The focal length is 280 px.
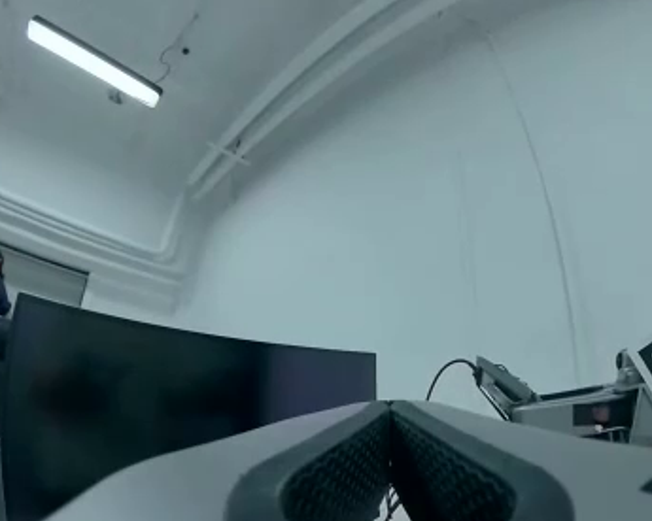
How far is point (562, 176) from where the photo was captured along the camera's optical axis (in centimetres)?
70.5

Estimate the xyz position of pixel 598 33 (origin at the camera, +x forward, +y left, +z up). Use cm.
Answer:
(66.0, -108.6, 100.8)

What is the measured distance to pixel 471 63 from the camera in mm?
1159

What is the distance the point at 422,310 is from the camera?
38.88 inches

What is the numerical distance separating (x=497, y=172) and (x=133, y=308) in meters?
3.601

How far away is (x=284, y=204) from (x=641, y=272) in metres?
2.038

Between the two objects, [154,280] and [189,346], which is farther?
[154,280]

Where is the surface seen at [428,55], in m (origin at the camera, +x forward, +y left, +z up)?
(1.438, -0.563, 1.266)

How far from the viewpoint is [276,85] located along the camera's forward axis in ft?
5.852

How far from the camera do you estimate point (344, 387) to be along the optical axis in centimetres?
52.9

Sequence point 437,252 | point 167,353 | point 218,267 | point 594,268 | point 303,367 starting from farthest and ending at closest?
point 218,267
point 437,252
point 594,268
point 303,367
point 167,353

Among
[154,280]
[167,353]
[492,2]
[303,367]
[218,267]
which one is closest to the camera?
[167,353]

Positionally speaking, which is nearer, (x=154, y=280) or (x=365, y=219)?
(x=365, y=219)

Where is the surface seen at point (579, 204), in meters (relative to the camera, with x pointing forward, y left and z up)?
(0.645, -0.760, 0.178)

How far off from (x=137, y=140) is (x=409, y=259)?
11.171 ft

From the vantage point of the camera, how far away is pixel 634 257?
489mm

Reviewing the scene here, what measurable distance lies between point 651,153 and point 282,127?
8.683 feet

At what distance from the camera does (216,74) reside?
232.7 cm

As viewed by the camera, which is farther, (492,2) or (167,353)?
(492,2)

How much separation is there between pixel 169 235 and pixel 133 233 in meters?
0.429

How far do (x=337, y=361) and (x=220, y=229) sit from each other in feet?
9.333

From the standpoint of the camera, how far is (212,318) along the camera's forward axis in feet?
8.250

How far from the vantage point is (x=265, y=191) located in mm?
2481
